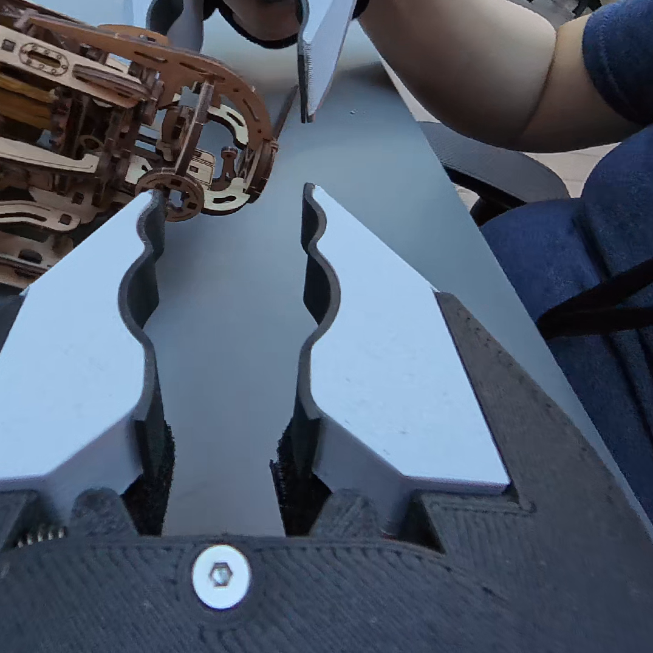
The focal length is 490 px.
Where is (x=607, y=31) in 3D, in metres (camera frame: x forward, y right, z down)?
(0.343, 0.187, -0.204)

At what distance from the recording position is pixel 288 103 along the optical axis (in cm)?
28.4

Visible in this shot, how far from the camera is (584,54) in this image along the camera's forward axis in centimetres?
35.8

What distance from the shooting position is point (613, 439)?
0.293 m

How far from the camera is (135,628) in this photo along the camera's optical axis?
50 mm

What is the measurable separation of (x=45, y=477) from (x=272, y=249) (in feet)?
0.583

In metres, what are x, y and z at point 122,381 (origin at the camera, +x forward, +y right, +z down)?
(0.074, -0.032, 0.008)

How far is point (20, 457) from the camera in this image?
63mm

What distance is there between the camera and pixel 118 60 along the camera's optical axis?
12.9 cm

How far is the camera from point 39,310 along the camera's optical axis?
0.082 m

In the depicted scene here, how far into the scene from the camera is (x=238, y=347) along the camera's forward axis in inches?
7.82

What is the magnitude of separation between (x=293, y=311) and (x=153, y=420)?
0.146 metres

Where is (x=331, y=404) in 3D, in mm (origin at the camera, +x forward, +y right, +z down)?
(77, 0, 11)

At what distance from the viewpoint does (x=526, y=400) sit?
8.3 cm

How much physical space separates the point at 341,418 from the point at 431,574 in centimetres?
2.2

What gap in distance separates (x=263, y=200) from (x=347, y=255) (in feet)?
0.490
